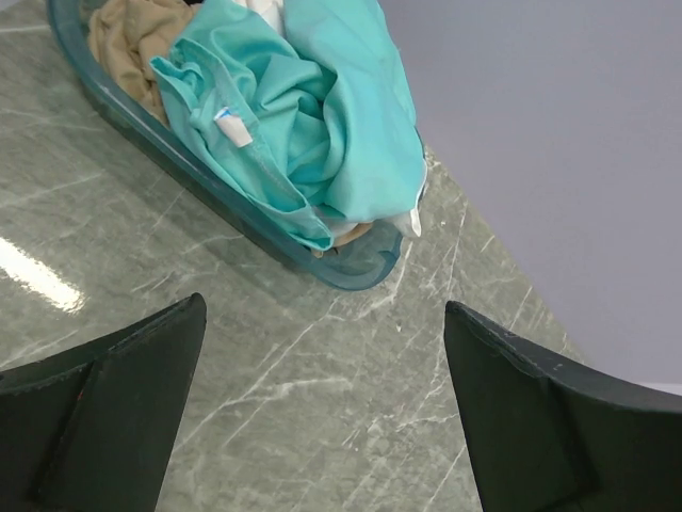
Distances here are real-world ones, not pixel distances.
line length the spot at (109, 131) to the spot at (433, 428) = 0.513 m
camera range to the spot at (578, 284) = 0.760 m
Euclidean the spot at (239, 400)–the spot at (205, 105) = 0.264 m
